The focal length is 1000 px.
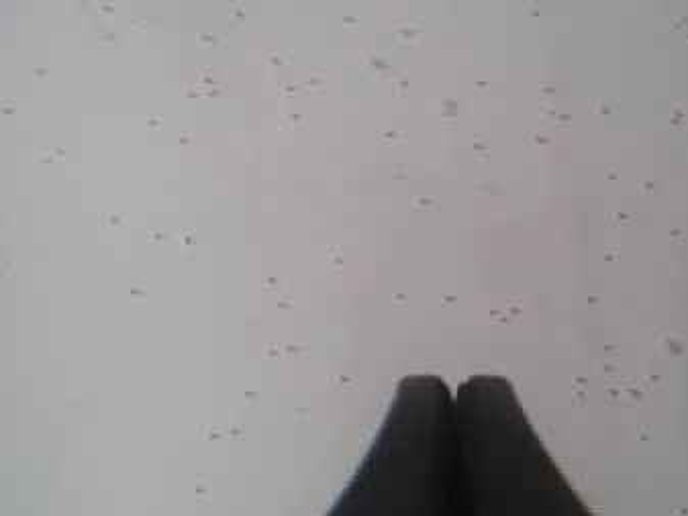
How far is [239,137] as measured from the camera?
285mm

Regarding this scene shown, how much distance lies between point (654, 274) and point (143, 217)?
5.69 inches

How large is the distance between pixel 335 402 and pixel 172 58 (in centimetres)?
10.8

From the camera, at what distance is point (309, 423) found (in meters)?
0.291

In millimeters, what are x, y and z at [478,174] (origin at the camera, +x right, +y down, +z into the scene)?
(38, -23, 280)

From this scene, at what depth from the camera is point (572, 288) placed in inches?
11.03

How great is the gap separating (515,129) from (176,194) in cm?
9.7

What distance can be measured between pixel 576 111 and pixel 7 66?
0.160m

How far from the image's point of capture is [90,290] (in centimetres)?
29.3

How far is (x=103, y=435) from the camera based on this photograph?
297 mm

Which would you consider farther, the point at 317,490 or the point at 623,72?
the point at 317,490

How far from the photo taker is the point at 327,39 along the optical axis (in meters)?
0.280

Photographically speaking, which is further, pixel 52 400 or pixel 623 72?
pixel 52 400

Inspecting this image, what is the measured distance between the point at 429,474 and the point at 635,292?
200 millimetres

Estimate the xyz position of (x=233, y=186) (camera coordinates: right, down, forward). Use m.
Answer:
(-0.031, -0.020, 0.287)

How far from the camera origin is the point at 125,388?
0.968 ft

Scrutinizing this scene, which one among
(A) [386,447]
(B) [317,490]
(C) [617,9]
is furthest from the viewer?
(B) [317,490]

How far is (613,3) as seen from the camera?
27.1cm

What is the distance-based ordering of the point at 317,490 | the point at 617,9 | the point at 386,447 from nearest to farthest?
the point at 386,447 < the point at 617,9 < the point at 317,490

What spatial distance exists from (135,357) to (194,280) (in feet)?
0.090

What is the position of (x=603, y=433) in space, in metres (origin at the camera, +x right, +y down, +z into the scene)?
(0.073, 0.050, 0.283)

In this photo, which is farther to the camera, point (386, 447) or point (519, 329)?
point (519, 329)

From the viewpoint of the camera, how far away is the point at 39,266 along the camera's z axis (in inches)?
11.57
